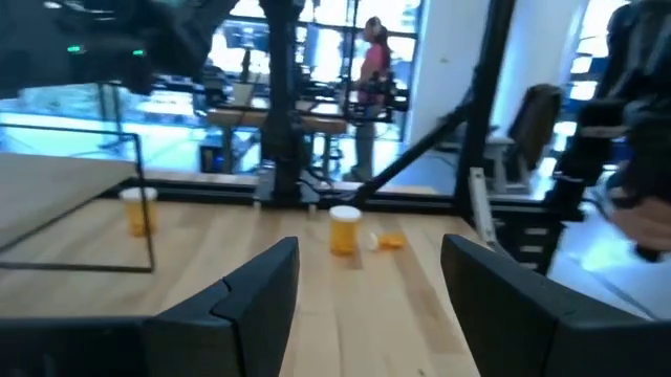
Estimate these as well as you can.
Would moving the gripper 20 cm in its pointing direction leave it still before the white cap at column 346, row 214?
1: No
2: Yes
2: Yes
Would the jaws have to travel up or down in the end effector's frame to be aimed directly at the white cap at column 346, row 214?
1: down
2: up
1: down
